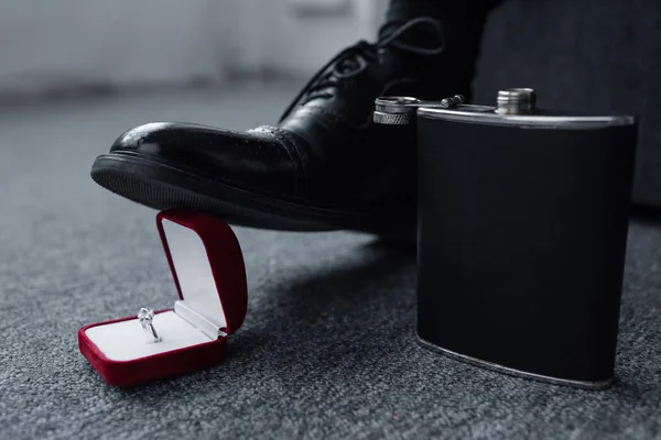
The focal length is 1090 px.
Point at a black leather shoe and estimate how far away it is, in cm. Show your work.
Position in the image: (296, 150)
Edges: (98, 183), (468, 90)
Apparent size = √((468 − 98)² + (183 − 90)²) = 382 px
Actual size ≈ 21.4 cm
Distance from the camera = focal length × actual size / apparent size = 1090 × 21.4 / 382 = 61.1 cm
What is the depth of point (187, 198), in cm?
54.5
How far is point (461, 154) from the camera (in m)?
0.518
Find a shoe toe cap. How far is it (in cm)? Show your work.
Position in the image: (214, 153)
Edges: (121, 135), (298, 171)
Apparent size = √((298 − 121)² + (171 − 135)²) = 181 px
Actual size ≈ 9.2 cm
Distance from the camera = focal length × actual size / apparent size = 1090 × 9.2 / 181 = 55.4 cm
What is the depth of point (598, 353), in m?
0.504
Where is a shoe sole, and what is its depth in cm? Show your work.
Position in the image: (229, 199)
Edges: (93, 171), (410, 237)
Apparent size = √((410 − 93)² + (237 − 171)²) = 324 px
Actual size ≈ 16.5 cm
Distance from the camera = focal length × actual size / apparent size = 1090 × 16.5 / 324 = 55.5 cm
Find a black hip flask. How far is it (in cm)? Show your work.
Position in the image: (520, 232)
Edges: (498, 94), (553, 382)
Apparent size = √((553 − 498)² + (382 − 94)²) = 293 px
Actual size ≈ 13.7 cm
Distance from the camera = focal length × actual size / apparent size = 1090 × 13.7 / 293 = 51.0 cm
